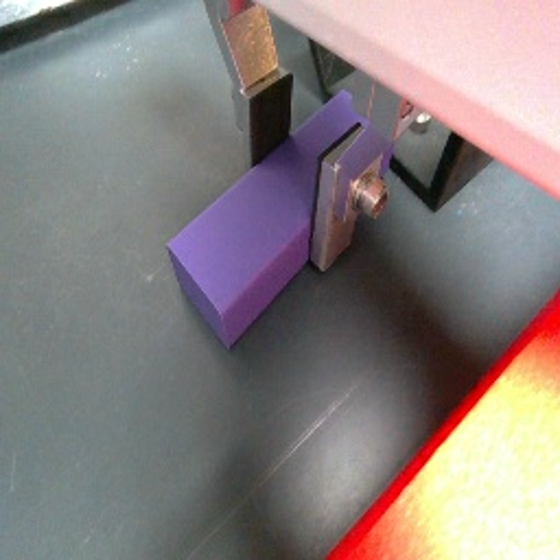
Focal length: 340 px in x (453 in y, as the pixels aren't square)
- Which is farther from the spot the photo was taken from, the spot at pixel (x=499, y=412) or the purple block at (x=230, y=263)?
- the purple block at (x=230, y=263)
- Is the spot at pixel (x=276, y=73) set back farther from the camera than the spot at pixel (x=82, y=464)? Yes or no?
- yes
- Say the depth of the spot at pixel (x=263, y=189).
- about 13.5 centimetres
